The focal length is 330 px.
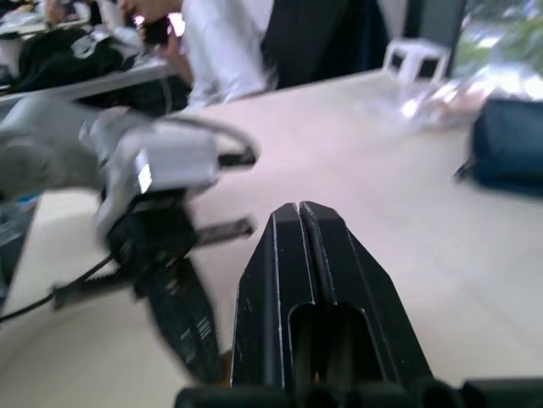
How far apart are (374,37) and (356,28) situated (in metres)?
0.052

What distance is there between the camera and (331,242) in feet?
0.233

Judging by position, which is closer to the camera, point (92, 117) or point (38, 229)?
point (92, 117)

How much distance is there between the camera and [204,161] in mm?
182

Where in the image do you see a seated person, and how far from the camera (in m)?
[230, 43], 0.921 m

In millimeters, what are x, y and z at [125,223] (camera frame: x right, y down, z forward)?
(-81, 14, 187)

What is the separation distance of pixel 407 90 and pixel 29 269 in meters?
0.598

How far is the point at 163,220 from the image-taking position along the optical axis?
188 millimetres

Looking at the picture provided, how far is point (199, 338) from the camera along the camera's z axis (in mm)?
167

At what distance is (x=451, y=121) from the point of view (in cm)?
49.4

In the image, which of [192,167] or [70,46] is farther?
[70,46]

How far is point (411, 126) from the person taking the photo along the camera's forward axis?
0.512 metres

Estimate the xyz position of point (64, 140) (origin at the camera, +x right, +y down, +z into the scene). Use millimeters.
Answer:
(-146, -41, 235)

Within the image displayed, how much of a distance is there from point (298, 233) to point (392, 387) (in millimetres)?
34

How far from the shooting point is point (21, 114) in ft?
0.753

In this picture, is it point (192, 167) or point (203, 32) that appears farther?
point (203, 32)

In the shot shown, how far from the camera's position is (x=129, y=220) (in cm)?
18.6
